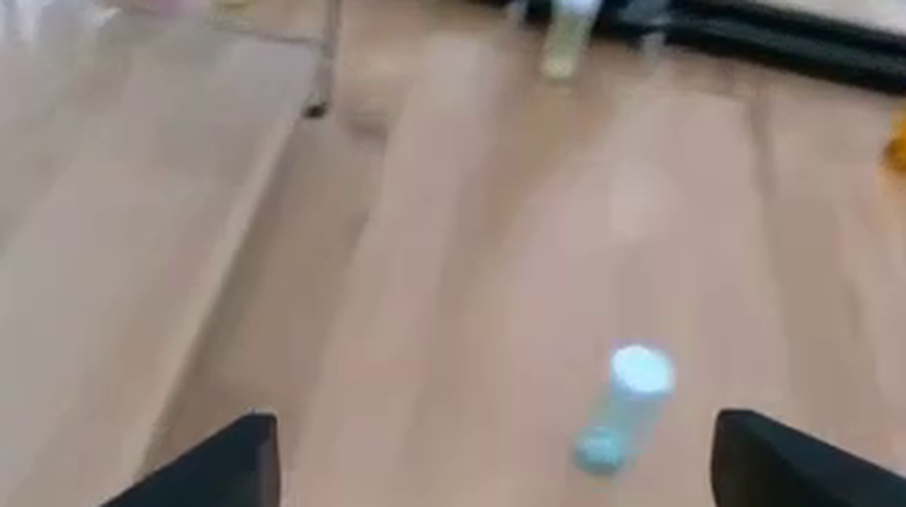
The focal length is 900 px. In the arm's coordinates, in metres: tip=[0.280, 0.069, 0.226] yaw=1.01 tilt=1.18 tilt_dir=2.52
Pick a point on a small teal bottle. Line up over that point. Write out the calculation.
Small teal bottle: pixel (608, 444)
Where the gripper would land: below the image
Error right in the image ≈ 0.097 m
Error up in the image ≈ 0.180 m
Image right, in the arm's axes = (cos(yaw), sin(yaw)) = (cos(1.01), sin(1.01)) = (0.532, 0.847)
Image up, in the arm's axes = (-sin(yaw), cos(yaw)) = (-0.847, 0.532)
Move = error right × image right + error up × image up = 0.097 × (0.532, 0.847) + 0.180 × (-0.847, 0.532) = (-0.101, 0.178) m
Goal = tip + move = (0.280, 0.069) + (-0.101, 0.178) = (0.179, 0.247) m
Length of the move = √((-0.101)² + 0.178²) = 0.205 m
Lined up before the move (within 0.02 m)? 0.205 ≥ 0.02, so no
